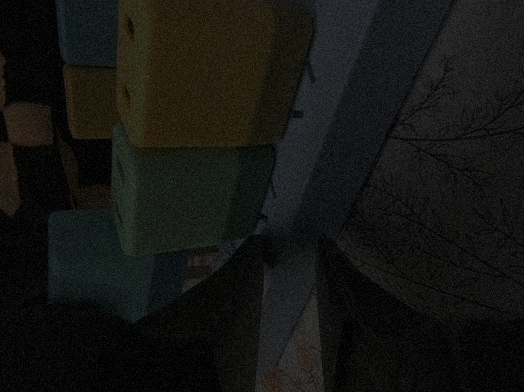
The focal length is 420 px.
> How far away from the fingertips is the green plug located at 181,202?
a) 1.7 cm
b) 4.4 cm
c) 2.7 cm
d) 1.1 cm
b)
